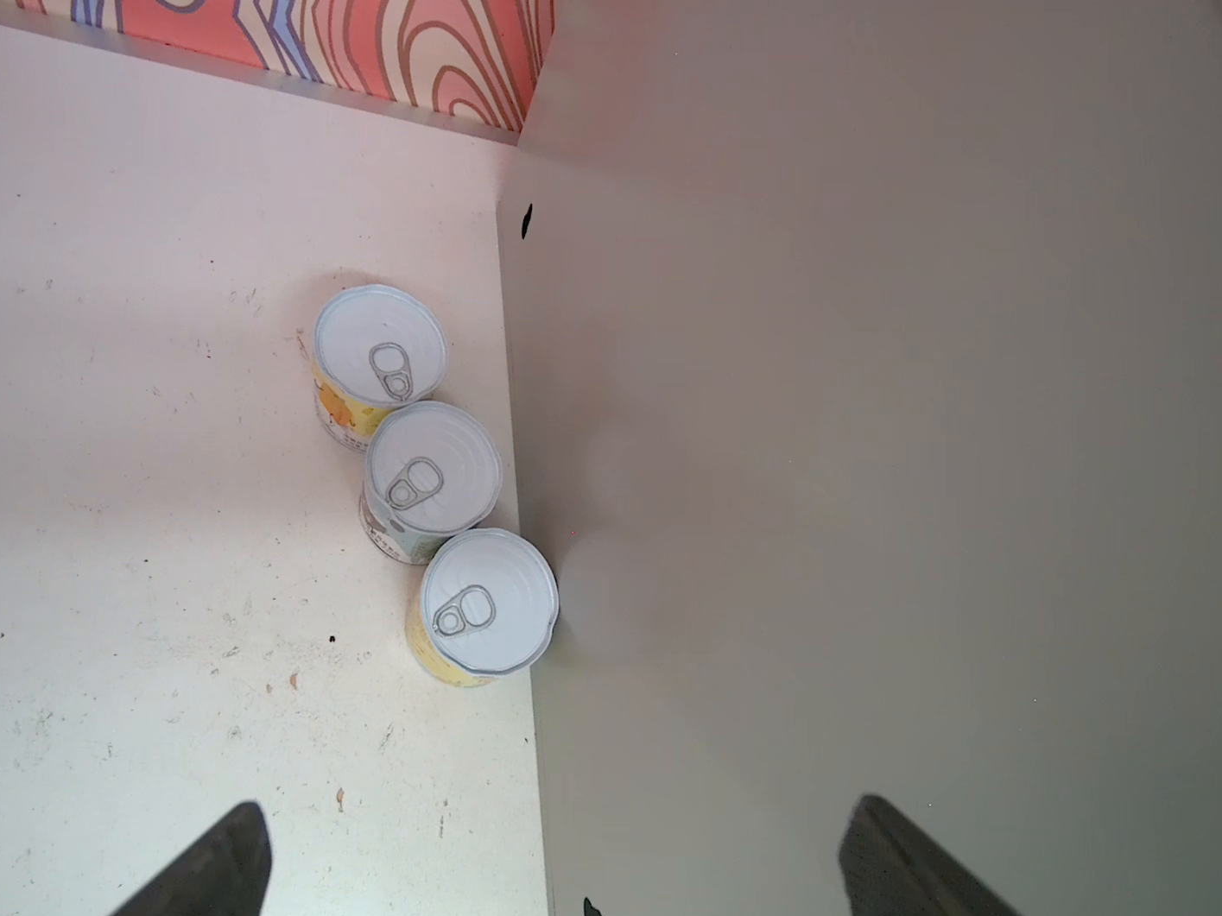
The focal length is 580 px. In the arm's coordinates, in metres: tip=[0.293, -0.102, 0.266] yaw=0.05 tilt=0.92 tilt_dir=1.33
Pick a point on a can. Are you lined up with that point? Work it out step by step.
Can: at (383, 347)
Going straight down, the gripper lands at: (380, 794)
Offset right in the image ≈ -0.030 m
Offset up in the image ≈ 0.221 m
Image right, in the arm's axes = (cos(yaw), sin(yaw)) = (cos(0.05), sin(0.05)) = (0.999, 0.050)
Image up, in the arm's axes = (-sin(yaw), cos(yaw)) = (-0.050, 0.999)
Move = offset right × image right + offset up × image up = -0.030 × (0.999, 0.050) + 0.221 × (-0.050, 0.999) = (-0.041, 0.219) m
Goal = tip + move = (0.293, -0.102) + (-0.041, 0.219) = (0.252, 0.117) m
Length of the move = √((-0.041)² + 0.219²) = 0.223 m
Lined up (within 0.02 m)? 0.223 ≥ 0.02, so no
